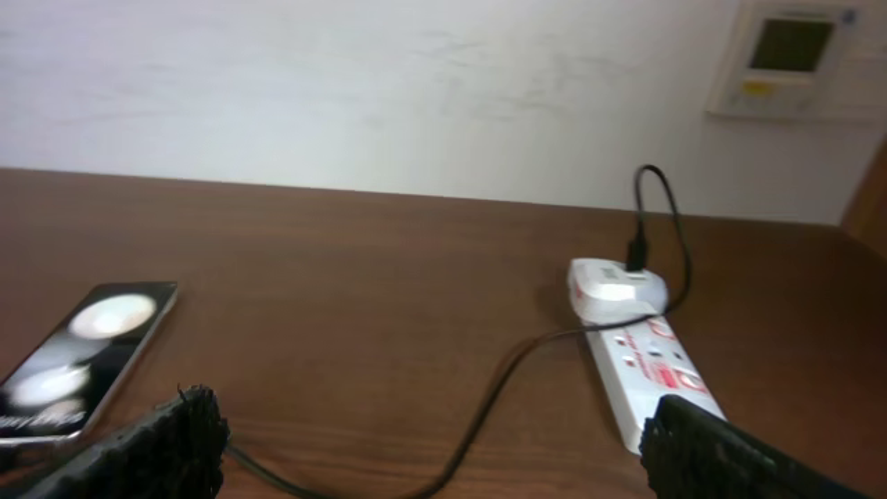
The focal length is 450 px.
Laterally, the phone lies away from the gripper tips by 24.6 centimeters to the left.
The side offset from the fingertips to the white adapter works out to 14.4 centimeters to the right.
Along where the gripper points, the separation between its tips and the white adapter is 18.2 centimeters.
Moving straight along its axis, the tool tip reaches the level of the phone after 14.9 centimeters.
